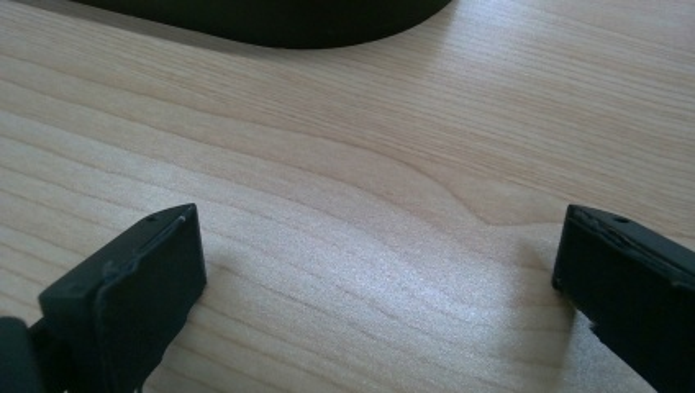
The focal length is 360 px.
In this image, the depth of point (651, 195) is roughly 108 millimetres.
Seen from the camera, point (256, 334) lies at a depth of 91 millimetres.
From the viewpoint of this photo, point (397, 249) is 100 millimetres away.
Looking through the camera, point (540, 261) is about 99 millimetres away.
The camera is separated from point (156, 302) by 66 millimetres.
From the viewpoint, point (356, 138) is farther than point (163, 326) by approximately 49 millimetres.
